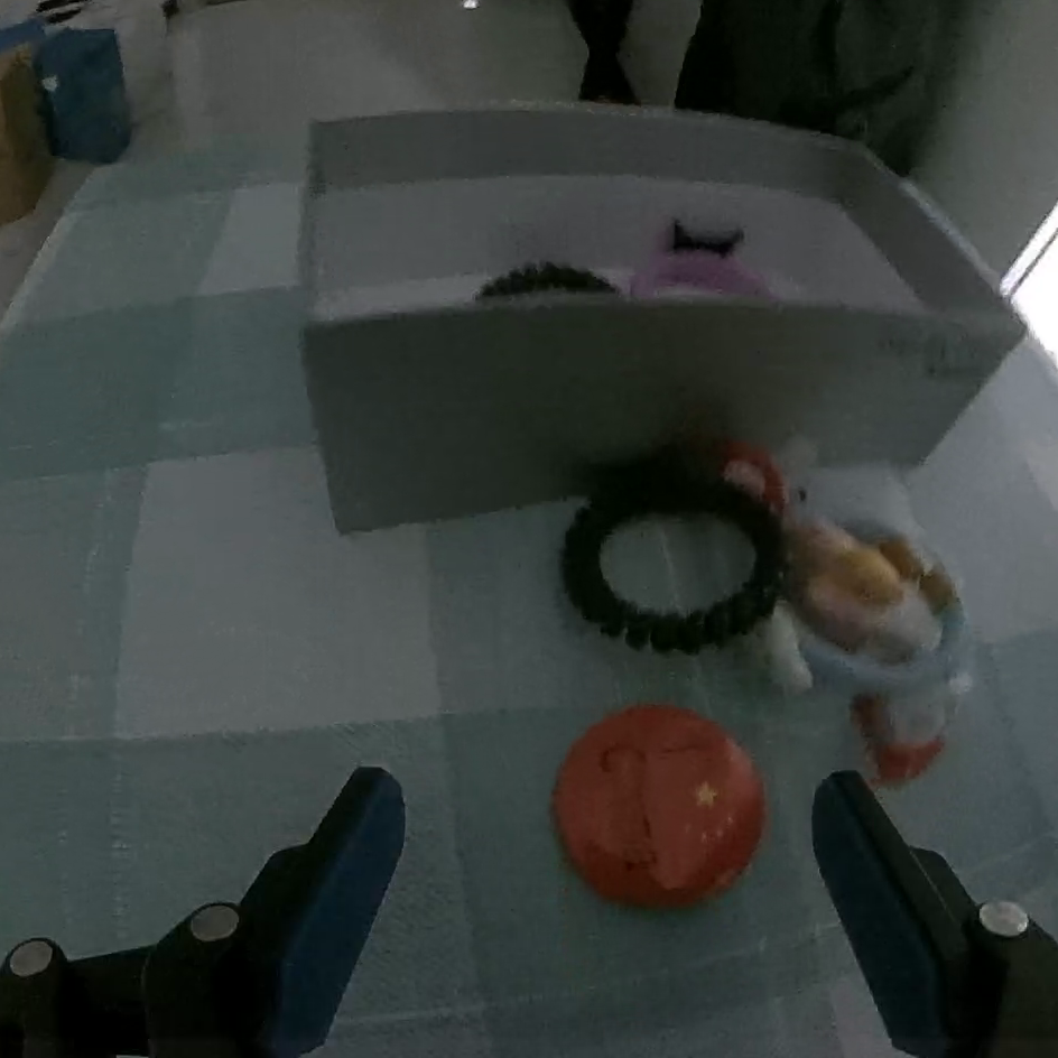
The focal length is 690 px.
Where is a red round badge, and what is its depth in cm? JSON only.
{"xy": [659, 819], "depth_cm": 13.1}
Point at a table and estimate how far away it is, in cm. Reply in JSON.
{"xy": [158, 632], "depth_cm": 13.2}
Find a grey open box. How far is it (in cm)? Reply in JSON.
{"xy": [606, 408], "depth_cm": 14.4}
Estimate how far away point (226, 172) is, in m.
0.213
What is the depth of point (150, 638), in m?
0.131
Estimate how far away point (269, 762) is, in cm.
12.7
